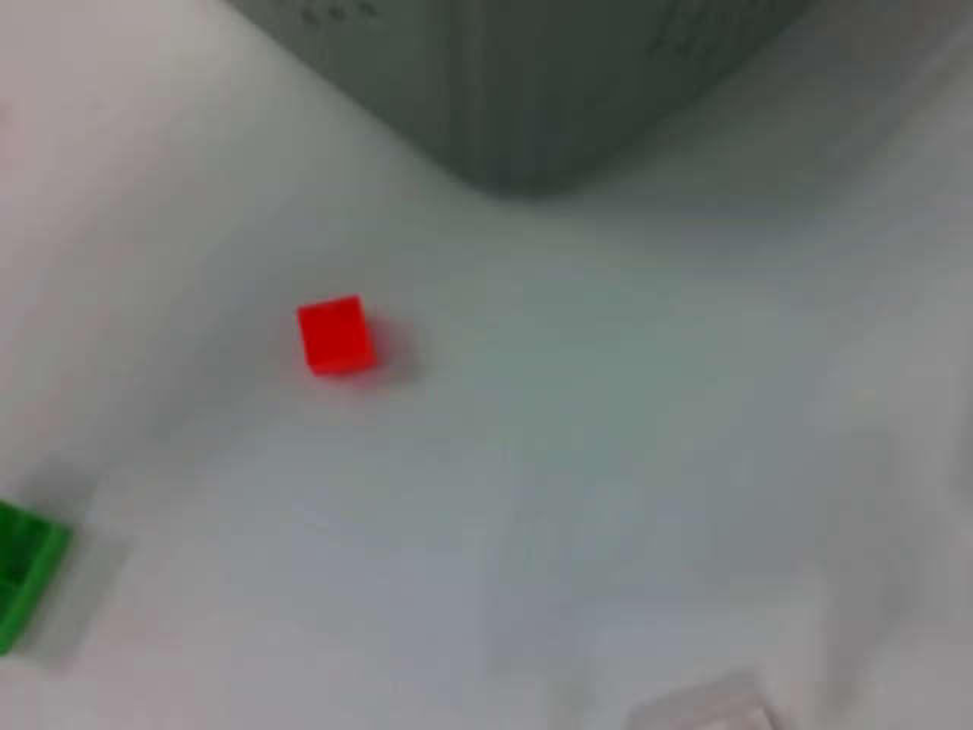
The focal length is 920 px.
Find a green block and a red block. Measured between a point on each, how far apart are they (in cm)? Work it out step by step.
Green block: at (23, 578), depth ≈ 21.0 cm
Red block: at (336, 336), depth ≈ 22.2 cm
Gap across the image ≈ 8.8 cm
Depth gap = 22.2 - 21.0 = 1.2 cm
Distance = sqrt(gap across the image^2 + depth gap^2) = sqrt(8.8^2 + 1.2^2) = 8.9 cm
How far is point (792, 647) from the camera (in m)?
0.214
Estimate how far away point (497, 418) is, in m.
0.229
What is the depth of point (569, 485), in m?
0.224
